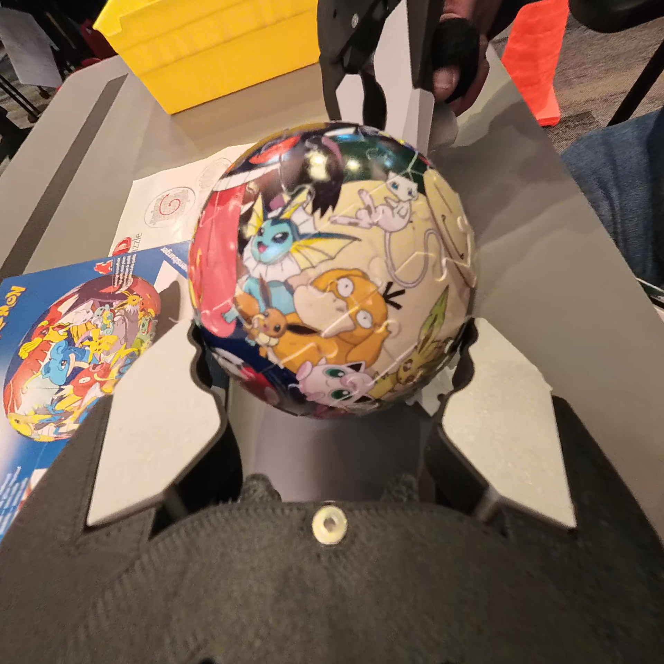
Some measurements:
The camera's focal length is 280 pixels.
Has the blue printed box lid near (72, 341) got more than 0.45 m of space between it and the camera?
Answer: no
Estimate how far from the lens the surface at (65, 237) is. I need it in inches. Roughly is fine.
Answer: about 14 in
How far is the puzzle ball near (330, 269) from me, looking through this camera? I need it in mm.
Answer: about 79 mm
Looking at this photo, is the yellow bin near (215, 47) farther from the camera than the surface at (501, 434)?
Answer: yes
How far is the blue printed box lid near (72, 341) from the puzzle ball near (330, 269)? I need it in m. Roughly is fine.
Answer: about 0.22 m
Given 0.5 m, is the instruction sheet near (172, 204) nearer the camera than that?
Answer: yes
